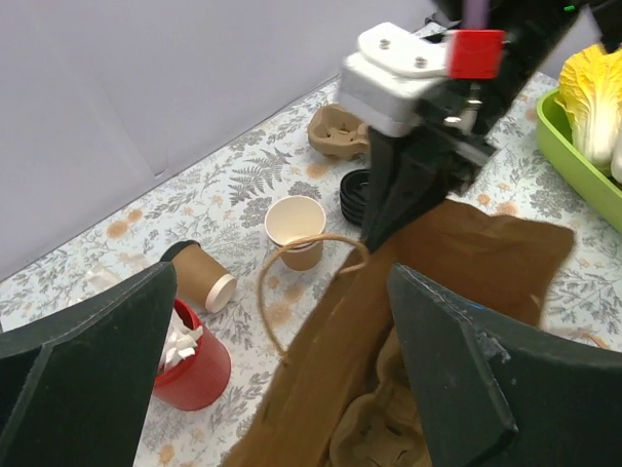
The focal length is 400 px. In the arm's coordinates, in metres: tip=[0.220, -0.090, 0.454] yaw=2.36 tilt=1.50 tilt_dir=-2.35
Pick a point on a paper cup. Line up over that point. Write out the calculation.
Paper cup: at (205, 284)
Where the gripper would land: (330, 440)
Error right in the image: about -0.164 m
Error up in the image: about 0.194 m
Image right, in the arm's axes = (cos(yaw), sin(yaw)) = (cos(2.36), sin(2.36)) = (-0.710, 0.704)
Image up, in the arm's axes = (-sin(yaw), cos(yaw)) = (-0.704, -0.710)
Move = error right * image right + error up * image up = -0.164 * (-0.710, 0.704) + 0.194 * (-0.704, -0.710) = (-0.020, -0.253) m
Goal = tip + move = (0.220, -0.090) + (-0.020, -0.253) = (0.200, -0.343) m
Distance to move = sqrt((-0.020)^2 + (-0.253)^2) = 0.254 m
Already lined up (within 0.02 m)? 0.254 >= 0.02, so no
